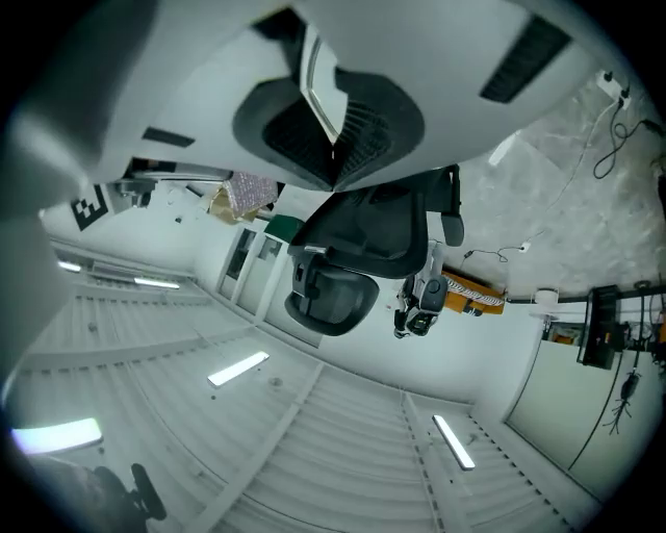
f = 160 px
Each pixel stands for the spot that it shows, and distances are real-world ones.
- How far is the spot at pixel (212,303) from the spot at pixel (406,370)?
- 515 cm.
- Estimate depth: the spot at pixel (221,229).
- 410 cm.
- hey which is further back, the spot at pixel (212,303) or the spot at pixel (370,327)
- The spot at pixel (212,303).
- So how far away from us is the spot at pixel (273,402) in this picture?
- 170 cm.
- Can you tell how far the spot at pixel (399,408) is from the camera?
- 233 cm.
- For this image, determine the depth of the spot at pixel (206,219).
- 417 cm.
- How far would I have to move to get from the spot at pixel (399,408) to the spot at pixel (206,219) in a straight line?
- 718 cm.
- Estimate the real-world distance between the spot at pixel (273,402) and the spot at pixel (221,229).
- 464 cm.
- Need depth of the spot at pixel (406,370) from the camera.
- 288 cm.
